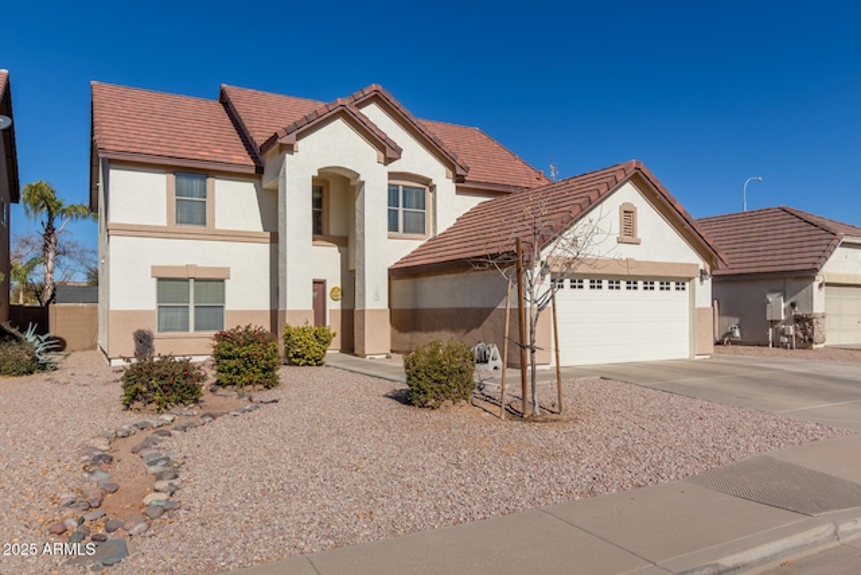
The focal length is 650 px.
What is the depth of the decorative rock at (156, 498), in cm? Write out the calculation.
Endpoints: (143, 498), (169, 498)
True size: about 25.1 cm
Size in the image = 169 - 143 = 26 px
Depth = focal length * true size / size in the image = 650 * 25.1 / 26 = 627.5 cm
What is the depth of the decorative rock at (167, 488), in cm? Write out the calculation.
Endpoints: (152, 488), (178, 488)
True size: about 26.1 cm
Size in the image = 178 - 152 = 26 px
Depth = focal length * true size / size in the image = 650 * 26.1 / 26 = 652.5 cm
